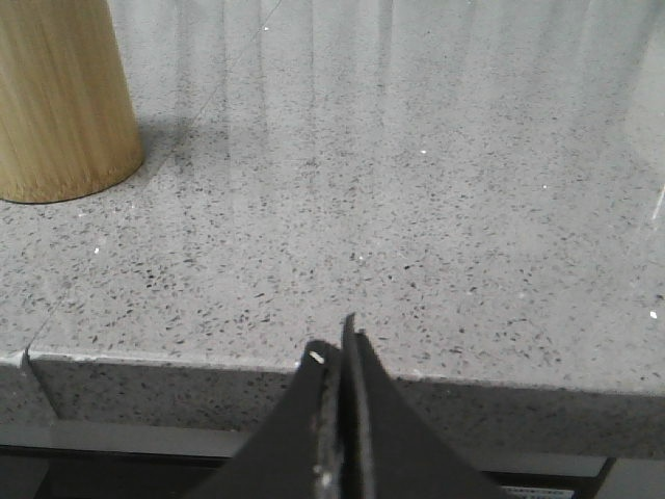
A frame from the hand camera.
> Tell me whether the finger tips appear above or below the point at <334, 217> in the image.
below
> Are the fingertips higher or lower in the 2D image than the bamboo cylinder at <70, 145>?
lower
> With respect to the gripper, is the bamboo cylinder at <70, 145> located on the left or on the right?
left
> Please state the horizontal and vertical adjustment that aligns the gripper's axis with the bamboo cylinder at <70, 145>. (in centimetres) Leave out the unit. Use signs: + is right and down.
(-12.7, -2.6)
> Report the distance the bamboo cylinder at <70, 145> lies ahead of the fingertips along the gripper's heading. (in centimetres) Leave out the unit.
14.6
